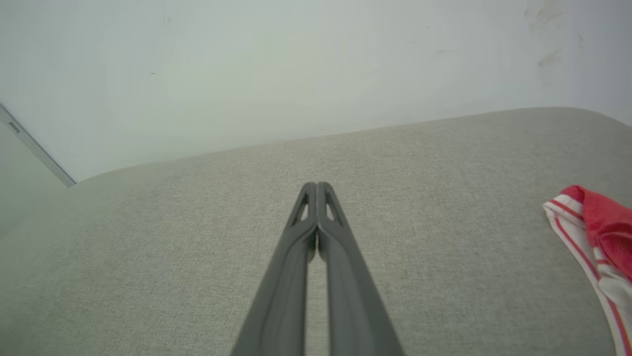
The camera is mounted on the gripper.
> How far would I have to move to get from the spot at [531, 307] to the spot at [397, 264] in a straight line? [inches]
3.6 in
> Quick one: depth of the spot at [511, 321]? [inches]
6.1 in
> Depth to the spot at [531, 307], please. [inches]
6.2 in
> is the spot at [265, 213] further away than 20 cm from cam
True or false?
true
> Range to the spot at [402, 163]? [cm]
31.3 cm
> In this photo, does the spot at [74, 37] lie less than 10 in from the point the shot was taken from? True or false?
false
